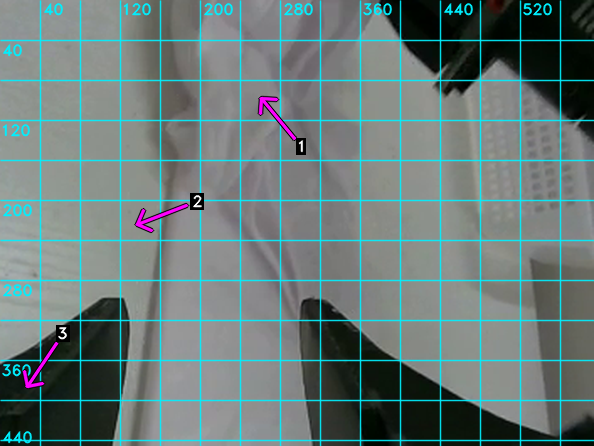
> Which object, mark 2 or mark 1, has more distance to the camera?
Mark 1
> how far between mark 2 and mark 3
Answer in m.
~0.210 metres
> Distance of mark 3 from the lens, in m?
~0.090 metres
